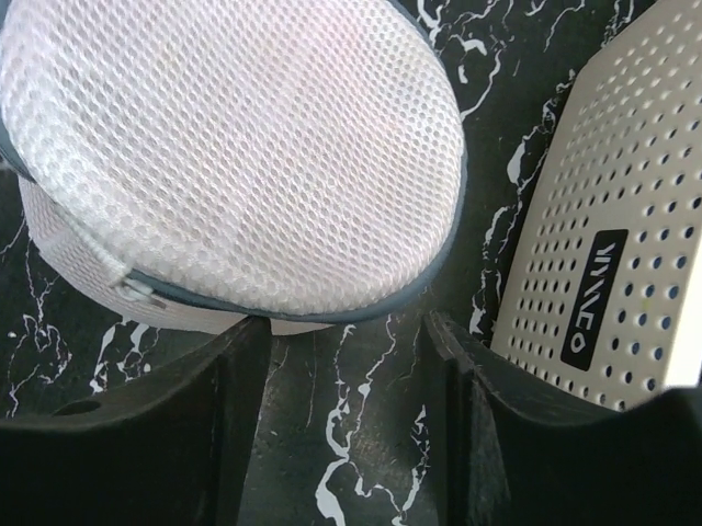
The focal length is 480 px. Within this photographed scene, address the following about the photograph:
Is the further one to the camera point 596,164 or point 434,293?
point 434,293

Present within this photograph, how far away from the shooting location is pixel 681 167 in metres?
0.157

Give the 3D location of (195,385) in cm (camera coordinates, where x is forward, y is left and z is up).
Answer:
(8.7, 2.8, -2.2)

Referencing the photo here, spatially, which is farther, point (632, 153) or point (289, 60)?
point (632, 153)

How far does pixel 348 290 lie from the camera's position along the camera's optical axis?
0.481ft

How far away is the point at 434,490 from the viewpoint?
281 mm

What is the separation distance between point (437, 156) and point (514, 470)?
5.20 inches

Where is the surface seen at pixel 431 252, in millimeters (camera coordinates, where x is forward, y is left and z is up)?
(167, -29, 4)

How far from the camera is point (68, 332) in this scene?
0.863 feet

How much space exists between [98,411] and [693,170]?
0.175 m

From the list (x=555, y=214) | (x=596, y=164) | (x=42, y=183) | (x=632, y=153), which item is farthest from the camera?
(x=555, y=214)

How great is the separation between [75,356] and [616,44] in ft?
1.109

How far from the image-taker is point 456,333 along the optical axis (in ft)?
0.386

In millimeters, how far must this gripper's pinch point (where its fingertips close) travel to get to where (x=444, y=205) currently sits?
59

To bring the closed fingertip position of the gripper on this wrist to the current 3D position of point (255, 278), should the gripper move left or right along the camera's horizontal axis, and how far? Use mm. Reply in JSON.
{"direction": "left", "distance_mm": 24}

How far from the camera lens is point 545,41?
29.6 cm

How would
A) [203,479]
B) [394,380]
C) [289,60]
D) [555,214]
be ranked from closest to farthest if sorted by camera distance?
[203,479]
[289,60]
[555,214]
[394,380]

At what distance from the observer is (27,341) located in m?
0.261

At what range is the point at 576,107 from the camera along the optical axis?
26.6cm

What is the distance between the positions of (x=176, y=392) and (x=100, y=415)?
16 millimetres

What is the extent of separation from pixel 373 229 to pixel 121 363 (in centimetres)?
18.5

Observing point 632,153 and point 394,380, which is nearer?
point 632,153

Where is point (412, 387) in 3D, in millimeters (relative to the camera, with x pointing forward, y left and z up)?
(282, -37, -74)

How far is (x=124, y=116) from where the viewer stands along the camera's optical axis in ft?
0.410

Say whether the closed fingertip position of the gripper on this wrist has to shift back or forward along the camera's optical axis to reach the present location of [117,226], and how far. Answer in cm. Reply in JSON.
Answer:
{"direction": "back", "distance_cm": 3.2}

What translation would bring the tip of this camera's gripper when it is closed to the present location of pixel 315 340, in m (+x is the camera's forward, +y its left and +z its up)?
(0.127, 0.018, -0.026)

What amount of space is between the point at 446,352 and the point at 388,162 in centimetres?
8.0
